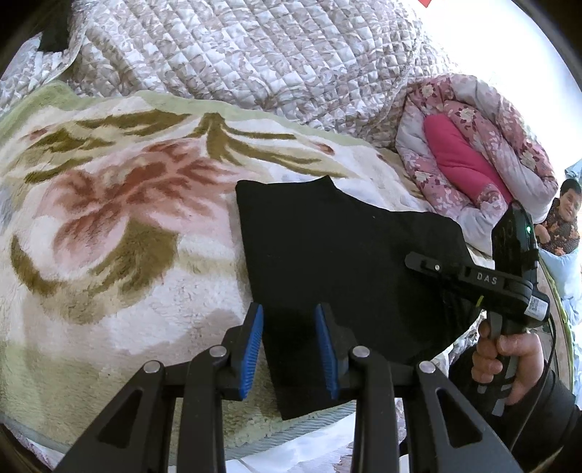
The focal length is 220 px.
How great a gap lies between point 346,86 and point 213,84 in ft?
0.971

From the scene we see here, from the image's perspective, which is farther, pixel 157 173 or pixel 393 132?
pixel 393 132

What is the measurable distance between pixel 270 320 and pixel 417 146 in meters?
0.603

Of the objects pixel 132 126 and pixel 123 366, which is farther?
pixel 132 126

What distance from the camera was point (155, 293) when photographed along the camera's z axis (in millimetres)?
125

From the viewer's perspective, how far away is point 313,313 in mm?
155

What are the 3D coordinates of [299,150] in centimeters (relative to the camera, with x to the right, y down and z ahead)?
(1.9, -15.2, 31.7)

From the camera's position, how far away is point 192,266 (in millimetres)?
149

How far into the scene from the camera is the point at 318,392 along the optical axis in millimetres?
121

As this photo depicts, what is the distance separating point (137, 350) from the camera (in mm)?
100

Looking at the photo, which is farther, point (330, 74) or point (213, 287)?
point (330, 74)

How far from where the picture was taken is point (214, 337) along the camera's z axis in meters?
0.125

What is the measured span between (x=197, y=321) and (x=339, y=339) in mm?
88

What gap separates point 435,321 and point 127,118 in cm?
46.3

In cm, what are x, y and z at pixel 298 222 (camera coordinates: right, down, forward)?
(1.0, -2.5, 20.3)

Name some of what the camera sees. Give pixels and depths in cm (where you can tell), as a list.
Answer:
- quilted grey-white bedspread (254, 54)
- bed (91, 291)
- black pants (345, 277): 18.5 cm
- rolled pink floral quilt (473, 145)
- cream blanket (120, 203): 15.5 cm

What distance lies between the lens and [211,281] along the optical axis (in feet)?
0.484

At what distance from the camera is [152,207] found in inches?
6.23
